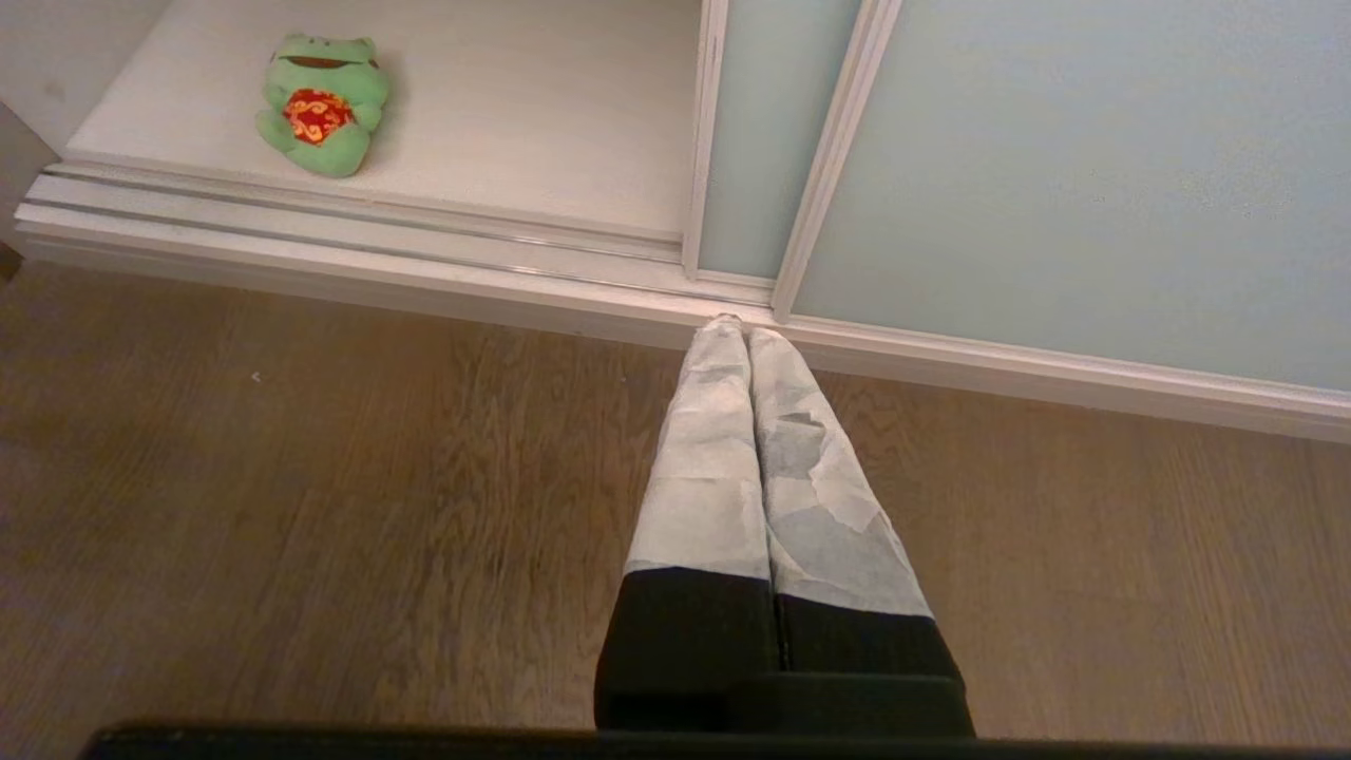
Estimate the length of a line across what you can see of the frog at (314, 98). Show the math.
Physical size ≈ 12.5 cm
Endpoints: (264, 87), (382, 114)
Size in the image = √((382 - 264)² + (114 - 87)²) = 121 px
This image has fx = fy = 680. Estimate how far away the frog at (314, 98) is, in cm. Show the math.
Depth = focal length · physical size / size in the image = 680 · 12.5 / 121 = 70.2 cm
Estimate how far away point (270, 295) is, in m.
0.784
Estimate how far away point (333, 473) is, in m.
0.699
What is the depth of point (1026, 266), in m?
0.603
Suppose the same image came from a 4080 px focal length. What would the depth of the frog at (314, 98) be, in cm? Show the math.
Depth = focal length · physical size / size in the image = 4080 · 12.5 / 121 = 421.5 cm
